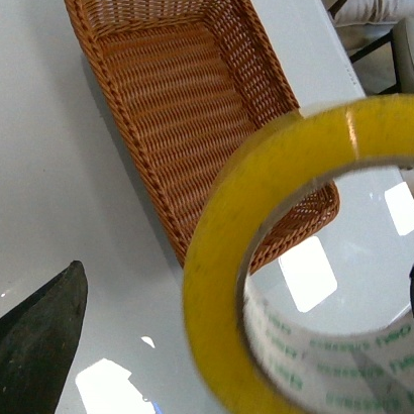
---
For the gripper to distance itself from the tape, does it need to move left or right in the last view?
left
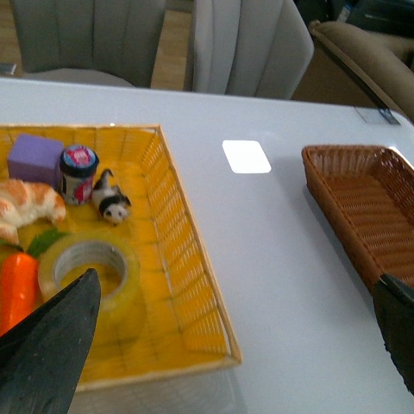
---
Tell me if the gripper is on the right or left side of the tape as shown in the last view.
right
